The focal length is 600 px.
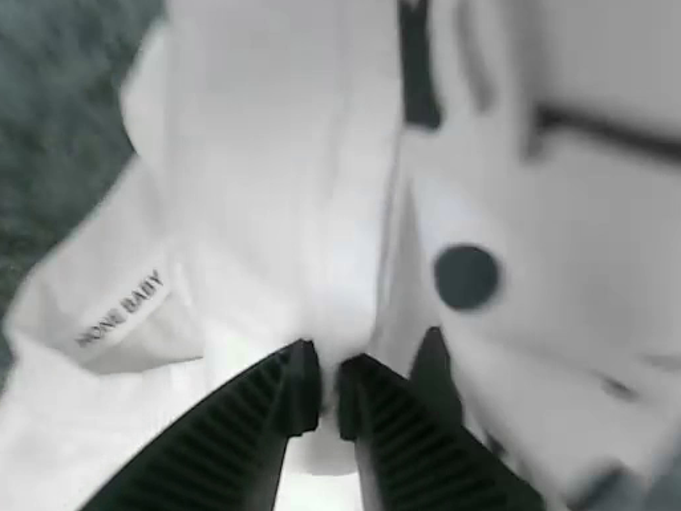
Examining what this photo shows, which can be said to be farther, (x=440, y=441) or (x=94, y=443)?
(x=94, y=443)

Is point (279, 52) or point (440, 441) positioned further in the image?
point (279, 52)

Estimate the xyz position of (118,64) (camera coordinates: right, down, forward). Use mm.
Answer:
(-53, -46, 148)

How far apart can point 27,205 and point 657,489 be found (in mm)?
203

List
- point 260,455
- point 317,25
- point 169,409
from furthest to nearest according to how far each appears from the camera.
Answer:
point 169,409
point 317,25
point 260,455

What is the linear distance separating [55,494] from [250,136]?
108 mm

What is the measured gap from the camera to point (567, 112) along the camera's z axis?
150 mm

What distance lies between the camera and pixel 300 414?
0.12m

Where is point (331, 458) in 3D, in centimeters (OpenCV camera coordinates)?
(-0.2, 5.1, 14.9)

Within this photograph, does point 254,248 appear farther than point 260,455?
Yes

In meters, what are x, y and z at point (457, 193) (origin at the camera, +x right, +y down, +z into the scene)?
(0.030, -0.016, 0.151)

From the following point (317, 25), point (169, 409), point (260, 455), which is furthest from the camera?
point (169, 409)

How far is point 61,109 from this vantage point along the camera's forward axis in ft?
0.49

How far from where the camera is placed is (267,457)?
3.95 inches

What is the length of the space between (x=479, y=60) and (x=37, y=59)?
0.10 m

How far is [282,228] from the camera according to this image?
144 millimetres

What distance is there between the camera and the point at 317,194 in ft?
0.47

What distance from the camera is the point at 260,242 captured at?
0.476 feet

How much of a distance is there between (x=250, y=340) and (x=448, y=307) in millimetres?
52

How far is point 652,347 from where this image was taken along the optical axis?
16.5 centimetres

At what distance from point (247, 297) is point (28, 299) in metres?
0.06

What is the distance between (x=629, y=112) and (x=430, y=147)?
0.171 ft

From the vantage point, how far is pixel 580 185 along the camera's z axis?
0.15 m
